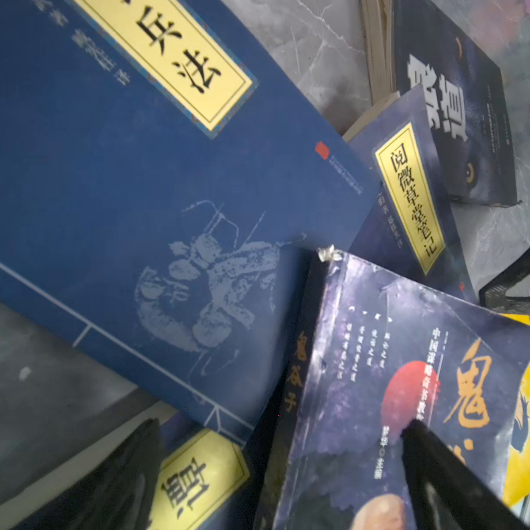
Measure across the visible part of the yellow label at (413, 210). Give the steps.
True size ≈ 9.0 cm
Edge pixels: (392, 137), (430, 269)
Size in the image = √((430 − 392)² + (269 − 137)²) = 137 px
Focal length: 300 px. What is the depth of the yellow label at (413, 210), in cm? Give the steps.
Depth = focal length × true size / size in the image = 300 × 9.0 / 137 = 19.7 cm
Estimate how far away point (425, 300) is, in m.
0.139
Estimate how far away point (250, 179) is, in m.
0.120
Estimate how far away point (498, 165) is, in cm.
31.0
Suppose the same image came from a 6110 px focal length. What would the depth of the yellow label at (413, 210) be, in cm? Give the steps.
Depth = focal length × true size / size in the image = 6110 × 9.0 / 137 = 401.4 cm
